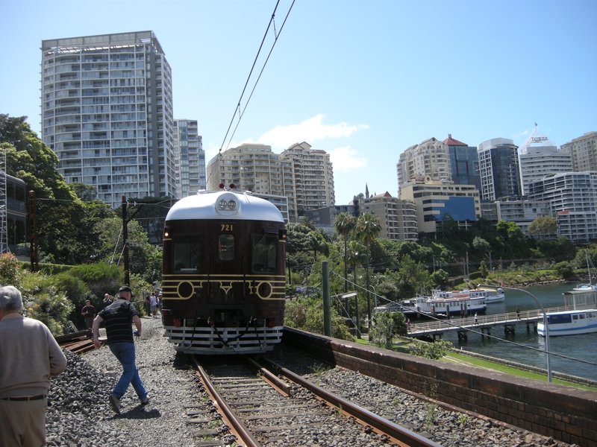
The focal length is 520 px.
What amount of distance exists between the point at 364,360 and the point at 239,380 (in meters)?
2.26

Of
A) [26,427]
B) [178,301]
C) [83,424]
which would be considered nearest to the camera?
[26,427]

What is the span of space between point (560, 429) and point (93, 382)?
6.61m

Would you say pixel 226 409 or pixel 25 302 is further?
pixel 25 302

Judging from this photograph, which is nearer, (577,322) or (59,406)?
(59,406)

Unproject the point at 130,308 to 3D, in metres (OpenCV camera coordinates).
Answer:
(-2.43, 1.22, 7.46)

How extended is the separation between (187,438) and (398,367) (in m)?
3.41

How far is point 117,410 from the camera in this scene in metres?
6.99

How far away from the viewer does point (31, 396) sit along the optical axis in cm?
412

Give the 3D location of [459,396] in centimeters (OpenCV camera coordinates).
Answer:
(198, 213, 636)

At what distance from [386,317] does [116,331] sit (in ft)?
101

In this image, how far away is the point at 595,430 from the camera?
4539mm

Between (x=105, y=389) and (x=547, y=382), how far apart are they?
6.36 metres

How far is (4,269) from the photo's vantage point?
53.1 feet

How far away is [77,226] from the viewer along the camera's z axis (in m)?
47.6

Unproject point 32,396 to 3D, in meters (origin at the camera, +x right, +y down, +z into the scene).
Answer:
(-2.12, 1.38, 4.12)

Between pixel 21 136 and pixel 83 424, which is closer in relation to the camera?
pixel 83 424

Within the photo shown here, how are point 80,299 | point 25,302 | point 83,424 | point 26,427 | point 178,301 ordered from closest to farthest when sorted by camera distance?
point 26,427 < point 83,424 < point 178,301 < point 25,302 < point 80,299

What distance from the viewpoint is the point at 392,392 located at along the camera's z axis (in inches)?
294

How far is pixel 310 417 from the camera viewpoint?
6.52 m

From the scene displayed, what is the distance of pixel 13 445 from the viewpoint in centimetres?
401

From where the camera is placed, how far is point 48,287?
19812 mm

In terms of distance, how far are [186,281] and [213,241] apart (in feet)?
3.29
